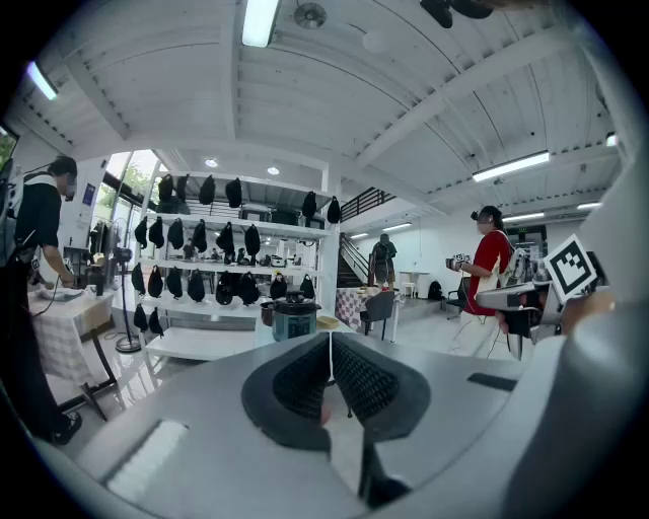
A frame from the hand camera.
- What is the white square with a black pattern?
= A fiducial marker
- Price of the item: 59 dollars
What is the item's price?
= 59 dollars
- Find out if the cooker located at column 294, row 320 is farther than 1.4 m from the camera
True or false?
= false
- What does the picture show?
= A fisheye view past a gripper's dark textured fingers shows a bright white room with people at tables and a white rack of hanging black items.
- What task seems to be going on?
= Unclear; people seem to be working at tables
- Which sits closer to the camera, the surface at column 244, row 152 or the surface at column 424, row 181, in this frame?
= surface at column 244, row 152
